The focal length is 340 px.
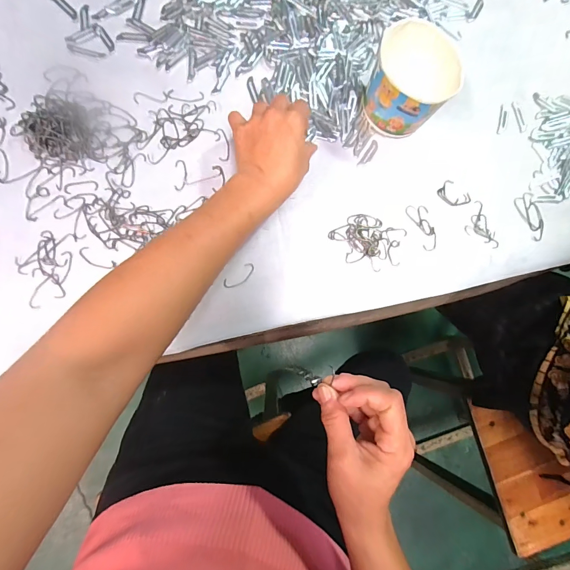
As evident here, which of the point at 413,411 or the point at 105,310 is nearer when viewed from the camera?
the point at 105,310

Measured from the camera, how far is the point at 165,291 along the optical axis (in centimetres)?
26.5

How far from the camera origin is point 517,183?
424 millimetres

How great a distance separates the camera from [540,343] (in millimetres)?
447

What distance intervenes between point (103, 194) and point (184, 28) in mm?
221

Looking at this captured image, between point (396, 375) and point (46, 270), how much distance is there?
1.890 ft

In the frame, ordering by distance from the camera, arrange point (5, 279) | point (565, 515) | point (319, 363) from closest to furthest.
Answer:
point (5, 279) → point (565, 515) → point (319, 363)

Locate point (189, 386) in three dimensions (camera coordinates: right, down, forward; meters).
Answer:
(-0.129, 0.139, 0.470)

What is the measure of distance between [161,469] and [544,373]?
1.620ft

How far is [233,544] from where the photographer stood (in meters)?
0.287

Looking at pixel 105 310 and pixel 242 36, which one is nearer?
pixel 105 310

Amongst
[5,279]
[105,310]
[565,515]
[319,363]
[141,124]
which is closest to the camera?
[105,310]

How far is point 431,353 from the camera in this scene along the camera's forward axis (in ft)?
3.313

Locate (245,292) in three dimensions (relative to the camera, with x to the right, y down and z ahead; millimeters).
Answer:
(-42, 10, 381)

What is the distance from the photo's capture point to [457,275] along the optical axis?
394 millimetres

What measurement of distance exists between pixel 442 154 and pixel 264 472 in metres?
0.441

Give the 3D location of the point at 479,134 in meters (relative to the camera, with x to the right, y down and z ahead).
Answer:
(0.249, -0.189, 0.433)

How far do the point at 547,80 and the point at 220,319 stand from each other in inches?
20.72

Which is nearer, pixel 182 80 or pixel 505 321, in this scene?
pixel 182 80

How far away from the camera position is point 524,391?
0.466m

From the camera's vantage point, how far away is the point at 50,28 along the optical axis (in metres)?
0.415

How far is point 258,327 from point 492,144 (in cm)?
37.5

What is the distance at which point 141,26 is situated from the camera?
0.425 metres
